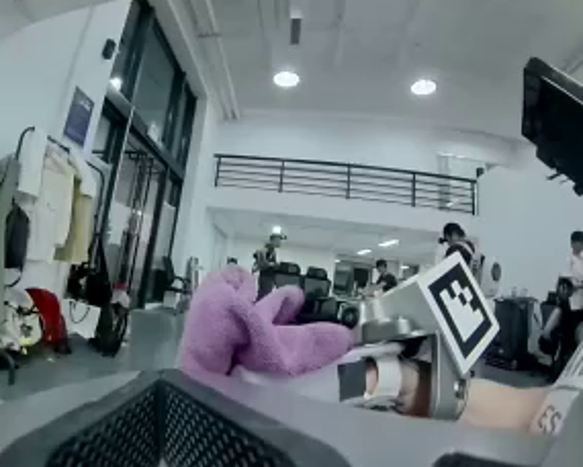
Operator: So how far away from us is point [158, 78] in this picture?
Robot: 441.0cm
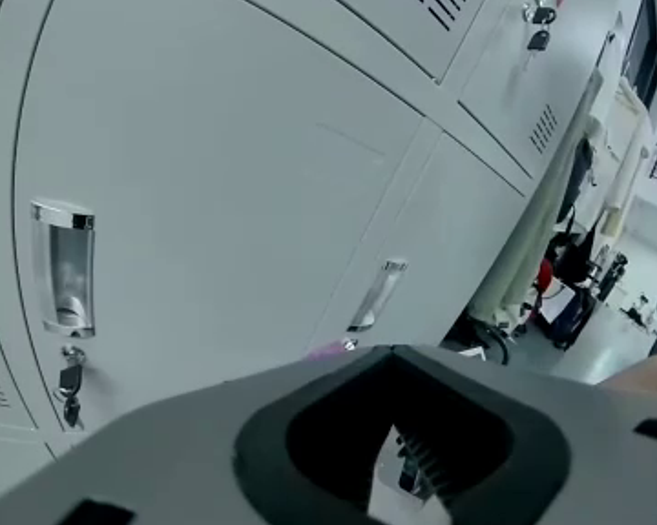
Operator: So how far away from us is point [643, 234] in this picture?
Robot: 327.8cm
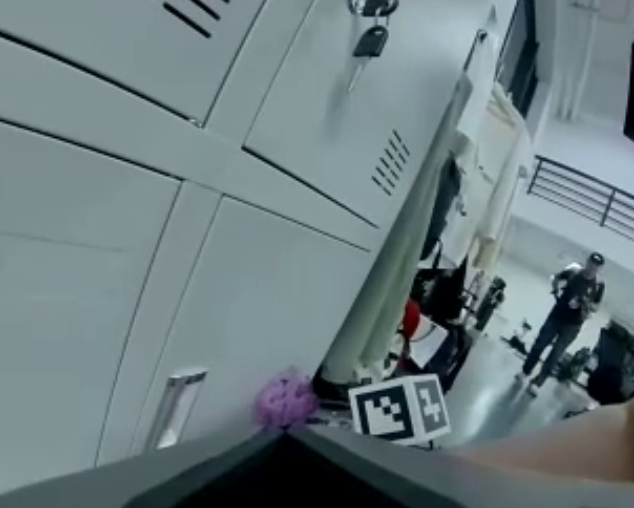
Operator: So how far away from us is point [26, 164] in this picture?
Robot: 10.0cm
